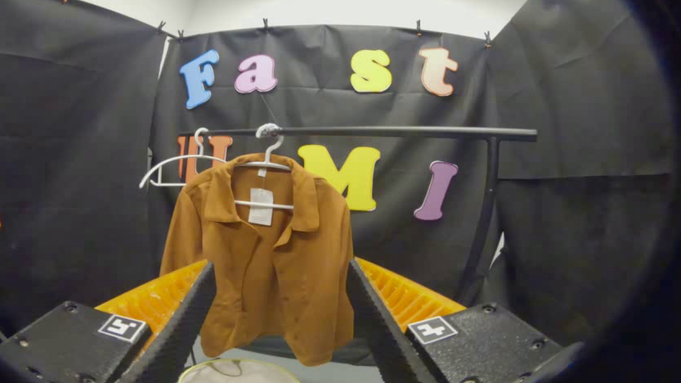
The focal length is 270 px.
Input: Which is nearer in depth, the surface at x=137, y=38 or the brown shirt at x=268, y=261? Format: JSON
Output: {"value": "brown shirt at x=268, y=261"}
Input: Looking at this photo, what's the depth of the black rail at x=378, y=131? Measure in centimeters. Format: JSON
Output: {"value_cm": 40.2}
Input: Next, the distance between the black rail at x=378, y=131 and the surface at x=418, y=1. Measure in centimeters. Format: JSON
Output: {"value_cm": 172.5}
Input: Calculate the distance from the surface at x=188, y=24 to the brown shirt at x=268, y=261. Measure in centimeters. Format: JSON
Output: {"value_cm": 226.8}
Input: The surface at x=418, y=1 or the surface at x=340, y=218: which one is nearer the camera? Format: JSON
Output: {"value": "surface at x=340, y=218"}
Input: So how far away from us is the surface at x=203, y=66 in this picture? Measure in centimeters. Format: JSON
Output: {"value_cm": 106.6}
Input: Of the surface at x=210, y=101 and the surface at x=188, y=24, which sits deeper in the scene? Format: JSON
Output: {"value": "surface at x=188, y=24"}
